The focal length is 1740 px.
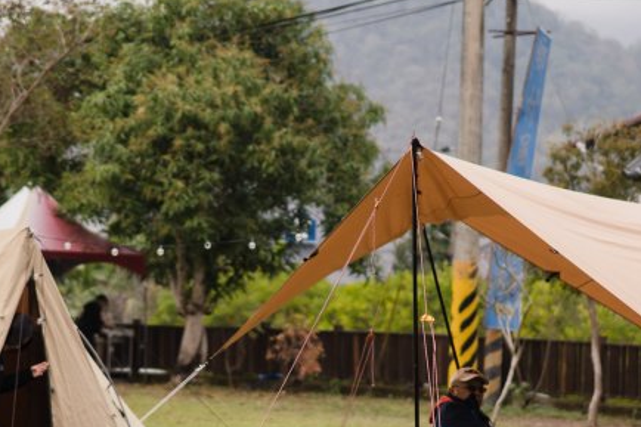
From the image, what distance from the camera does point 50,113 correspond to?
31.2 meters

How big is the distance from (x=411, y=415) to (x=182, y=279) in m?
6.49

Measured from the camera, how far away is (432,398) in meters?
10.4

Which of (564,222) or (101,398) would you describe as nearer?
(564,222)

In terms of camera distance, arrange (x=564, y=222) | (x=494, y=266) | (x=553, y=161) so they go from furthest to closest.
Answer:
(x=553, y=161), (x=494, y=266), (x=564, y=222)

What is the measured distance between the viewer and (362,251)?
11247 millimetres

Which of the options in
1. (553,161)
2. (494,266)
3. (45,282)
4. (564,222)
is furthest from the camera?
(553,161)

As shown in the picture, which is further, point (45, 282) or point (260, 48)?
point (260, 48)

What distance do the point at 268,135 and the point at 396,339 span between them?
3811mm

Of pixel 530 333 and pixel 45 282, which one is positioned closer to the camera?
pixel 45 282

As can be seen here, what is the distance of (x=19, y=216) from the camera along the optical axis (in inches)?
1067

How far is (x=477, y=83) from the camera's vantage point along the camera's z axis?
745 inches

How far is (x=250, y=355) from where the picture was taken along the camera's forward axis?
2996 centimetres

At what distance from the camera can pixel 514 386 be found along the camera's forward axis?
960 inches

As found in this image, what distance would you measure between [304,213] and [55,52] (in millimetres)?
5785

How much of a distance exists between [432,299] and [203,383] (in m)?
4.20

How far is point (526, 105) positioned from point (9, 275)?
10.1 meters

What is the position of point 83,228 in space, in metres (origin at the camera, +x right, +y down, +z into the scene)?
(-3.85, 0.24, 28.21)

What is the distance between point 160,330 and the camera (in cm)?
3156

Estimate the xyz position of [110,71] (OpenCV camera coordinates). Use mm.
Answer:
(-3533, -2377, 29086)

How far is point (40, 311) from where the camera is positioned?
496 inches

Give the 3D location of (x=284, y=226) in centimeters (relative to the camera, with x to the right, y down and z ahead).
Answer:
(-59, 21, 2823)

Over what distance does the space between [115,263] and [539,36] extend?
31.9 feet
